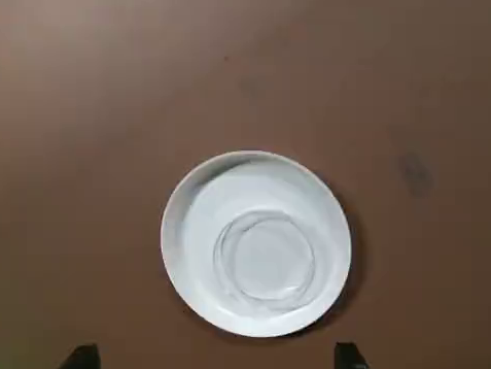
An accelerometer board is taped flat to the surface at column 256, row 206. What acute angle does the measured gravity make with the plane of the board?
87°.
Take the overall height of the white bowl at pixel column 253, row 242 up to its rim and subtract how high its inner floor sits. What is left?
1.2 cm.
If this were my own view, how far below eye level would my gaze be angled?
75°.
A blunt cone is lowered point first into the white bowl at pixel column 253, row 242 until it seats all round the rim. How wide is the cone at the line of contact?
17.1 cm.
